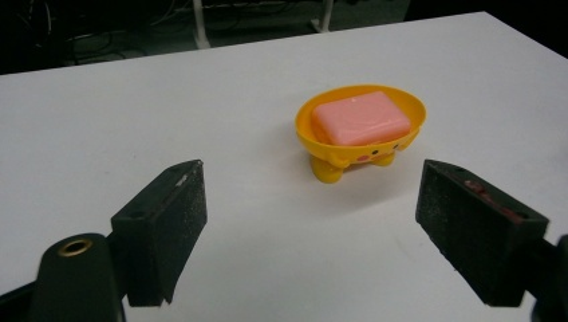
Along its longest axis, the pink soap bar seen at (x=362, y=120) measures 0.076 meters.
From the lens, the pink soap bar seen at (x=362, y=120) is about 0.250 meters away.
